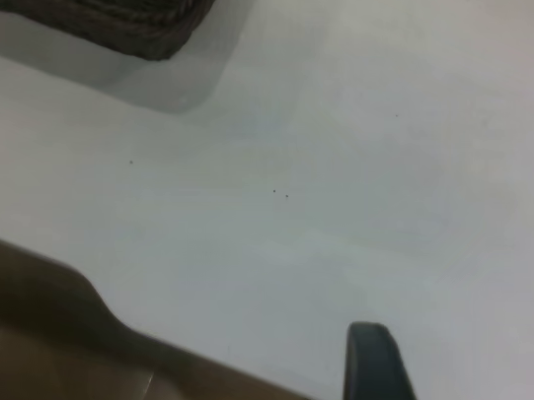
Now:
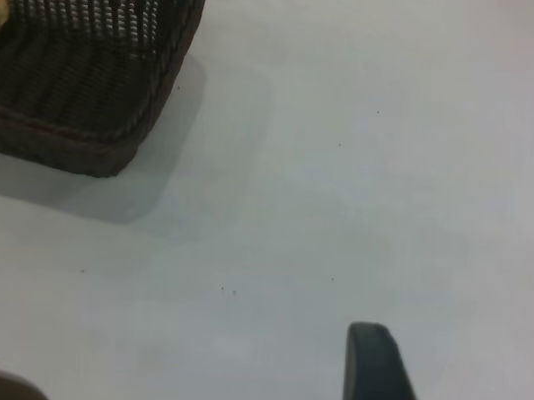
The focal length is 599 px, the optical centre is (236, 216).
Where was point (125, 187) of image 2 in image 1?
[178, 73]
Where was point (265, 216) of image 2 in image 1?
[325, 115]
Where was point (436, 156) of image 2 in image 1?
[528, 56]
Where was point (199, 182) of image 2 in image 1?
[257, 72]
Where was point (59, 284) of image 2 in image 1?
[106, 173]
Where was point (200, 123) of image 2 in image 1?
[263, 3]
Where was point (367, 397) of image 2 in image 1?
on the gripper
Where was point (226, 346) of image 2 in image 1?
[272, 251]
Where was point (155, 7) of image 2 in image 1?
out of view
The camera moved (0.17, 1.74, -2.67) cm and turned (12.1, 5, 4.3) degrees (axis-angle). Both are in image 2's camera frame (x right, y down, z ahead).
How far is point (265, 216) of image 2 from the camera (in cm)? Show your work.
Same point in image 1: (325, 115)
Lens distortion: small
With the camera's turn undone = (325, 115) rotated by (-12.1, -5, -4.3) degrees = (268, 238)
Shift in y = 238 - 216 = 22 px
Pixels from centre = 238 - 216 = 22 px
Depth = (focal length × move down - pixels from centre × move ahead) / shift = (599 × 1.74 - 22 × (-2.67)) / 22 = (1042.26 - (-58.74)) / 22 = 1101 / 22 = 50.0 cm
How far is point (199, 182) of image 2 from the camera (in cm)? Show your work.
Same point in image 1: (257, 72)
Lens distortion: small
With the camera's turn undone = (257, 72) rotated by (-12.1, -5, -4.3) degrees = (199, 202)
Shift in y = 202 - 182 = 20 px
Pixels from centre = 202 - 216 = -14 px
Depth = (focal length × move down - pixels from centre × move ahead) / shift = (599 × 1.74 - (-14) × (-2.67)) / 20 = (1042.26 - 37.38) / 20 = 1004.88 / 20 = 50.2 cm
